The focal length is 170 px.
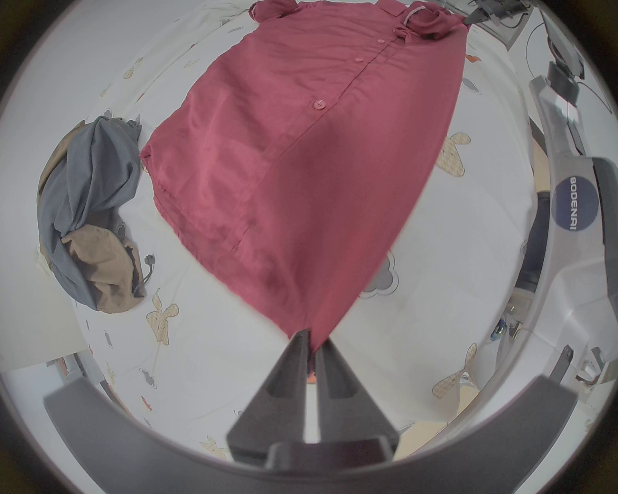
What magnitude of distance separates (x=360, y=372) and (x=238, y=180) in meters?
0.218

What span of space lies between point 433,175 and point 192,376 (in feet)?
1.210

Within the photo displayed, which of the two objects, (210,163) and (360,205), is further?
(210,163)

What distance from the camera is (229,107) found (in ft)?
0.485

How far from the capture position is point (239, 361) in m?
0.149

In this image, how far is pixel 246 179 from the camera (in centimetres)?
14.6

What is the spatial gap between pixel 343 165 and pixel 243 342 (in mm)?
192

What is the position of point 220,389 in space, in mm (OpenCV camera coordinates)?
(-110, 177, 153)

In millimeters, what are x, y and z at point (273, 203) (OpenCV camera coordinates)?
(-31, -38, 139)

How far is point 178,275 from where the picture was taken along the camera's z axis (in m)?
0.162

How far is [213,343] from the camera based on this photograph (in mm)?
153

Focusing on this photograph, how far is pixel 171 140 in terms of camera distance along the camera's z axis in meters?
0.165

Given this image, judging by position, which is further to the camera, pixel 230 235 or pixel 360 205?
pixel 230 235

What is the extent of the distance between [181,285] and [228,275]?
0.076m

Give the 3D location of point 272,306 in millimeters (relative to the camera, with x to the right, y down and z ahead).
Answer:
(-31, 51, 136)

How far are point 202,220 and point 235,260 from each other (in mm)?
61

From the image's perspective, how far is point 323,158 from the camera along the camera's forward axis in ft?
0.456

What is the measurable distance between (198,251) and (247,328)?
0.092 metres

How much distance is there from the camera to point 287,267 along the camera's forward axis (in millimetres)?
134

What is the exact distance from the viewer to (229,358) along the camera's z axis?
0.151 meters
